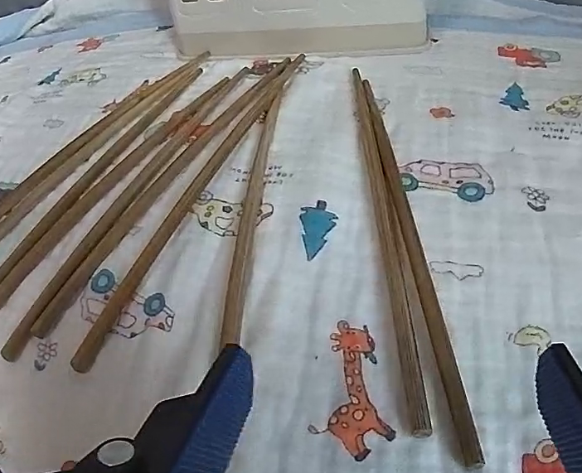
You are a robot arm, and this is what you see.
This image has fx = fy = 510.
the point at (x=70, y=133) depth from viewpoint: 32.8cm
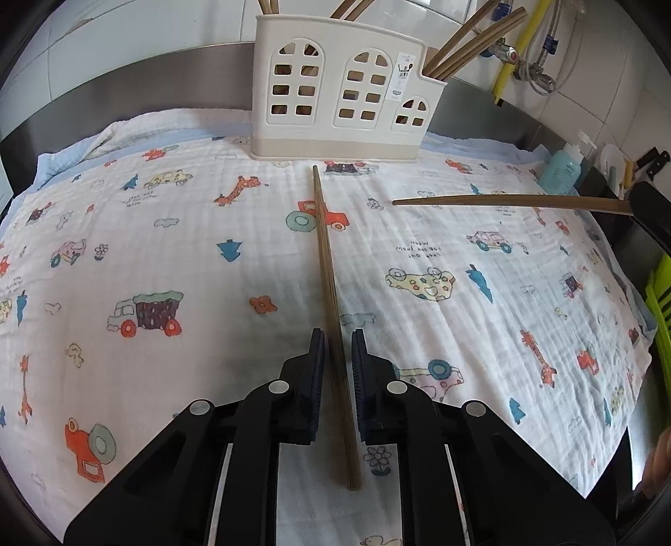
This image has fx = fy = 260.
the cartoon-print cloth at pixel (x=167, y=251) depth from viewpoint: 14.1cm
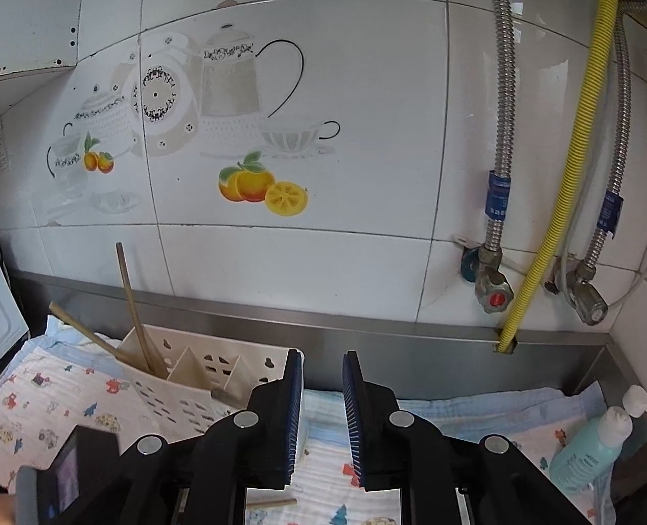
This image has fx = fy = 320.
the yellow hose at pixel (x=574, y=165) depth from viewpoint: 20.4cm
